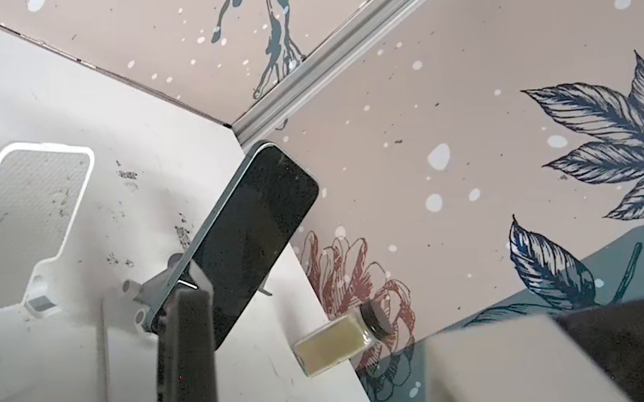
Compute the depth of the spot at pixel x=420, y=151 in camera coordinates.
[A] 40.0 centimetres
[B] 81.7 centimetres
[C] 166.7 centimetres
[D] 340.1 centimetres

B

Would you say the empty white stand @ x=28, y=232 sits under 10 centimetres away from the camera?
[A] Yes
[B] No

B

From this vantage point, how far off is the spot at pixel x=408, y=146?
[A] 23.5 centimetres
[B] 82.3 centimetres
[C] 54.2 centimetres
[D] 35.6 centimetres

B

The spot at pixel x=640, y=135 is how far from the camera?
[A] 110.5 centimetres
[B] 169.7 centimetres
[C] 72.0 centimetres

C

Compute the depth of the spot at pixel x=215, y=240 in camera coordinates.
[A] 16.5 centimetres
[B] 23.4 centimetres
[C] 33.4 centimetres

C

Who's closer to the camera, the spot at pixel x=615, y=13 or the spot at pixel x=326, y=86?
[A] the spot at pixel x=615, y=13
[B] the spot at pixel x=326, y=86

A

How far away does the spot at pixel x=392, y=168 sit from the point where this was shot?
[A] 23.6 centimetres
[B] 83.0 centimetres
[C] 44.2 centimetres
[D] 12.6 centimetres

B

